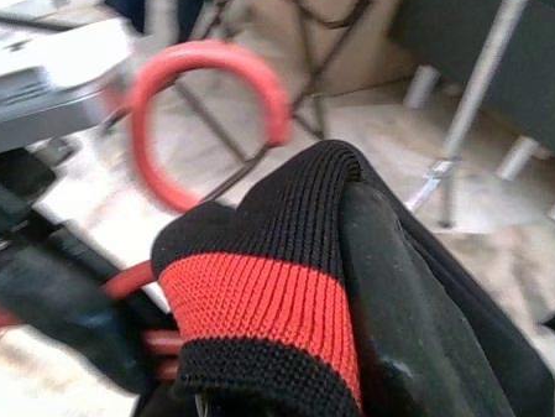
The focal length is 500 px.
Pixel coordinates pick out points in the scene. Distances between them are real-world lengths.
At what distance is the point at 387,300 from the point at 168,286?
0.098ft

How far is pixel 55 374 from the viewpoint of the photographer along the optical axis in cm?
90.4

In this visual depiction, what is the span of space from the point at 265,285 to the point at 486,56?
0.924m

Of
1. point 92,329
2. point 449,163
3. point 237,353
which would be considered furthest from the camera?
point 449,163

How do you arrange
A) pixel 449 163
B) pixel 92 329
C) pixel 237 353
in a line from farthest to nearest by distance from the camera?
pixel 449 163
pixel 92 329
pixel 237 353

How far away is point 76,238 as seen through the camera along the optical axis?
0.197 metres

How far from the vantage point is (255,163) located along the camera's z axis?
1109 millimetres

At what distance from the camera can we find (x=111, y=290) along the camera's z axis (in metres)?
0.187

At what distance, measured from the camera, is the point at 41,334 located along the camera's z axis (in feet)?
0.590

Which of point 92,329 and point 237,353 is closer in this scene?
point 237,353

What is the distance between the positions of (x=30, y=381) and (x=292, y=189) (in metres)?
0.975

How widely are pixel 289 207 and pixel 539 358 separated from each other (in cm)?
12.2

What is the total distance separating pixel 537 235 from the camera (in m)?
1.370

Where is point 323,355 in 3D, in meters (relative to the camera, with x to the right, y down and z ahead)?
(0.005, 0.018, 0.061)

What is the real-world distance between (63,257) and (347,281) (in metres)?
0.149

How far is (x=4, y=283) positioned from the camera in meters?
0.169

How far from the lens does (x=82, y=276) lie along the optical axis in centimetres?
18.4

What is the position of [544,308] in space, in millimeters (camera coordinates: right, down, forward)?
(620, 231, 1191)

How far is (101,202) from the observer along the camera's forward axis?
1137 millimetres

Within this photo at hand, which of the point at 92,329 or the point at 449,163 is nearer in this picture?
the point at 92,329

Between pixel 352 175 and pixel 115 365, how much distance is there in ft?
0.452

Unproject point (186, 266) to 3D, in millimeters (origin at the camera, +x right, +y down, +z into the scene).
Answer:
(-13, 8, 70)
